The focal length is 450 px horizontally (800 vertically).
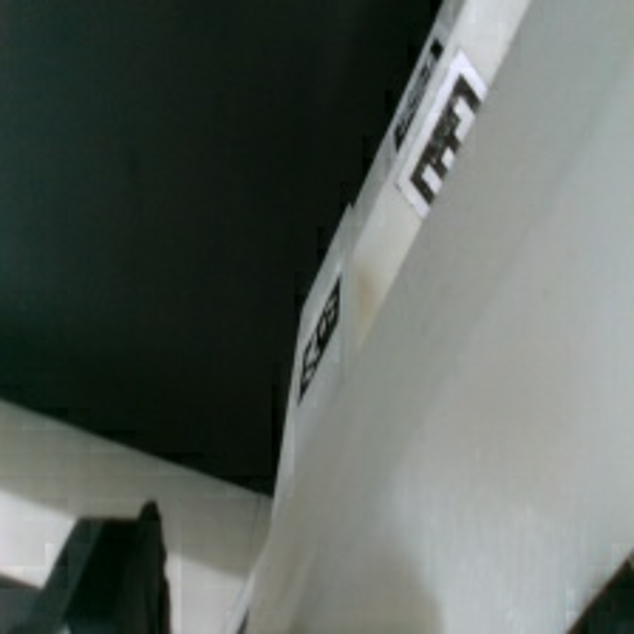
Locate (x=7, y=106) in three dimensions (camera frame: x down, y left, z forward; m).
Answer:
(-0.041, 0.110, 0.156)

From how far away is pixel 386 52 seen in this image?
147mm

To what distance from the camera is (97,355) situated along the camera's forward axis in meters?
0.174

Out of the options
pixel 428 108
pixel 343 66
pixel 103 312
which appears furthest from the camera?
pixel 103 312

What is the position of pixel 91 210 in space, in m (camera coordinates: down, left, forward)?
(-0.021, 0.083, 0.162)

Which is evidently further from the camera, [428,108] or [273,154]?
[273,154]

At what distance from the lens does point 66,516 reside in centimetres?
15.1

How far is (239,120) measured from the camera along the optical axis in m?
0.154

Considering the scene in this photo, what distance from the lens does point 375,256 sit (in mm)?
126

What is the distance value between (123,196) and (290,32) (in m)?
0.068

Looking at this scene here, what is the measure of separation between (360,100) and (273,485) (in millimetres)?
91

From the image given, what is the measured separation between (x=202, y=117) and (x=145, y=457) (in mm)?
78

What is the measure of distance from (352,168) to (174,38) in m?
0.064

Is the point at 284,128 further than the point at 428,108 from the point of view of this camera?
Yes

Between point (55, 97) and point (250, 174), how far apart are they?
0.223 feet

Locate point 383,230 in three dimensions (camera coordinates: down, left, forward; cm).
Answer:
(-1.3, -1.7, 12.5)

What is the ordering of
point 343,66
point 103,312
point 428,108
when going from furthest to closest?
point 103,312 > point 343,66 > point 428,108

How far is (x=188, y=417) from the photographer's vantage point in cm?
17.7

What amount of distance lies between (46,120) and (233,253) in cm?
6.9

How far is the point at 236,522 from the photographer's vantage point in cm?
17.0

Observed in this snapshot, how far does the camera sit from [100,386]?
0.176 m

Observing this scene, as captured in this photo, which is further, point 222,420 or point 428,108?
point 222,420

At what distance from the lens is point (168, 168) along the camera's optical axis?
158mm
